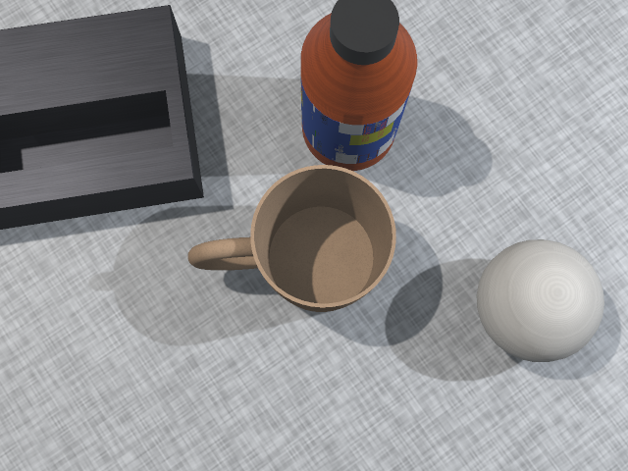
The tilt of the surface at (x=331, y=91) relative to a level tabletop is 60 degrees.
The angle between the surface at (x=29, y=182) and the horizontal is 0 degrees.
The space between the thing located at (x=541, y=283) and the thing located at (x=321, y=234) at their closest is 5.2 cm.
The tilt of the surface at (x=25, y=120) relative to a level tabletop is 90 degrees.
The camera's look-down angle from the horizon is 78 degrees.
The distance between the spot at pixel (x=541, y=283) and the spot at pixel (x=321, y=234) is 12.8 cm.
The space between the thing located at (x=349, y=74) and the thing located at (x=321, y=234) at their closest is 1.8 cm.
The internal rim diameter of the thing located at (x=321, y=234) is 6.9 cm.
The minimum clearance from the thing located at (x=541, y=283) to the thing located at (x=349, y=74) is 8.6 cm.
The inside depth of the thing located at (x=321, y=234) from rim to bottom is 6.2 cm.
